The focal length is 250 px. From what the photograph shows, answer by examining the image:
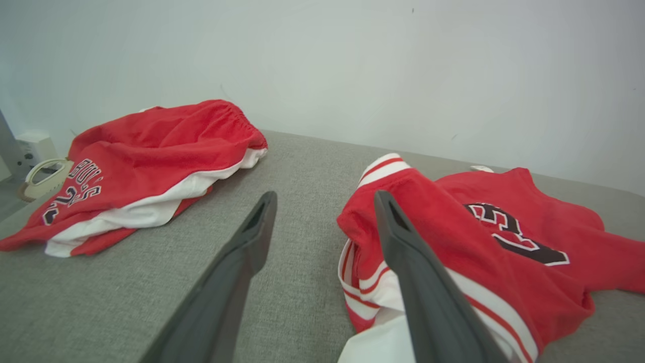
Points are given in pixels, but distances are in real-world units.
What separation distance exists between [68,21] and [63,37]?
0.040m

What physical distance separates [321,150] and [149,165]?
22.4cm

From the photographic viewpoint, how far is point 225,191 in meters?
0.261

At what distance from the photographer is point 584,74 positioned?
495 mm

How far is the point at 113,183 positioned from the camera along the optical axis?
0.212 meters

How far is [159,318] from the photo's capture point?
15.6cm

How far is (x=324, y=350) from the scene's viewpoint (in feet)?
0.501

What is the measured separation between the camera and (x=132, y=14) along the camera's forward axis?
0.500 meters

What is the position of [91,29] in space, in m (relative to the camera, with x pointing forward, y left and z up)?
(0.517, 0.499, 0.316)

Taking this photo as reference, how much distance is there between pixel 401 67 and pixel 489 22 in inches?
7.26

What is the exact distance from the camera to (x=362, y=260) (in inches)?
6.02

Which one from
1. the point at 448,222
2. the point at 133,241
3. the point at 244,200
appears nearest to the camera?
the point at 448,222

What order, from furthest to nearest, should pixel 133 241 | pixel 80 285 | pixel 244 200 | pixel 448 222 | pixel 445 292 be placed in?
pixel 244 200 > pixel 133 241 > pixel 80 285 > pixel 448 222 > pixel 445 292

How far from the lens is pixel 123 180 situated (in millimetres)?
216

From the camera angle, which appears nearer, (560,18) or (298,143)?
(298,143)

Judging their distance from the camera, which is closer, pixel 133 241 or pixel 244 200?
pixel 133 241

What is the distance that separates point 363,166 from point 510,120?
44.0cm

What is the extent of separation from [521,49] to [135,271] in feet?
2.323

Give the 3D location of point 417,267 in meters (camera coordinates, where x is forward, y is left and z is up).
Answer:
(0.070, -0.028, -0.027)

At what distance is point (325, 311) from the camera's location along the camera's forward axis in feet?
0.559

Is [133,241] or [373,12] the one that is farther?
[373,12]

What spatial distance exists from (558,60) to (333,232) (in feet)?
2.043

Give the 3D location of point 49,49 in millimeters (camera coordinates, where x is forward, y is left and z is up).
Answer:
(537, 628, 289)
